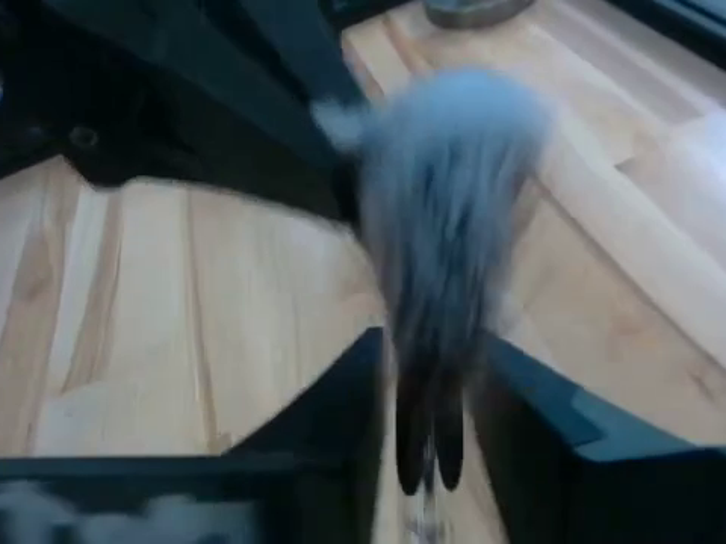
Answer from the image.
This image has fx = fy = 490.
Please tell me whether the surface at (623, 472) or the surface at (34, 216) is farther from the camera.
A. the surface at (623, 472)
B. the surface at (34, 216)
B

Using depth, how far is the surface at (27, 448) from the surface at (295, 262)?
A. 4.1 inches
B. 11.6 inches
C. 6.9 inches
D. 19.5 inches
C

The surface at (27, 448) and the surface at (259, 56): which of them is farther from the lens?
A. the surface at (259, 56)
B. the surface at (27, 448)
B

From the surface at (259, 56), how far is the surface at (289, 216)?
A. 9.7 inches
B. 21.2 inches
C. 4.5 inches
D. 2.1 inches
A

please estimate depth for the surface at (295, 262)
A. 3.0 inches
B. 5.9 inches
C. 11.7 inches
C

